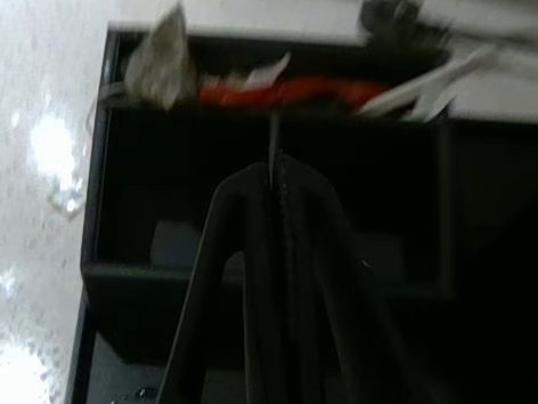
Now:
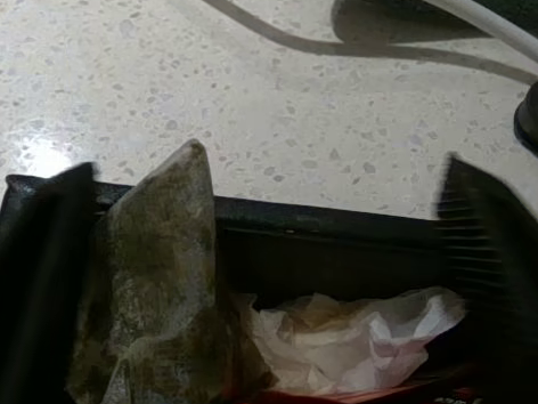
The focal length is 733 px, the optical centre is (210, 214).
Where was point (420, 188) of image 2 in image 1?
hidden
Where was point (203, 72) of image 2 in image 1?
[183, 5]
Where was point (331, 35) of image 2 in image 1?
out of view
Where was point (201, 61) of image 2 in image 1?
out of view
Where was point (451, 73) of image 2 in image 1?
out of view
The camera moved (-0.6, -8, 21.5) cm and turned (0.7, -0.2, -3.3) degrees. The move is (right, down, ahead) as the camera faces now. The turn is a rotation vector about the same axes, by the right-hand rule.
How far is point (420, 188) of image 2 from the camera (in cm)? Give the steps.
Match in image 1: hidden, so can't triangulate
Depth by eye ≈ 24.9 cm
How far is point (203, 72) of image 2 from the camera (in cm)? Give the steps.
Match in image 1: (183, 5)
Lens distortion: small
Without the rotation = (183, 5) rotated by (-0.7, 0.2, 3.3) degrees = (197, 14)
Shift in y = 14 - 72 = -58 px
Pixels from centre = 14 - 214 = -200 px
Depth = (focal length * move down - pixels from centre * move ahead) / shift = (733 * (-8) - (-200) * 21.5) / (-58) = (-5864 - (-4300)) / (-58) = -1564 / (-58) = 27.0 cm
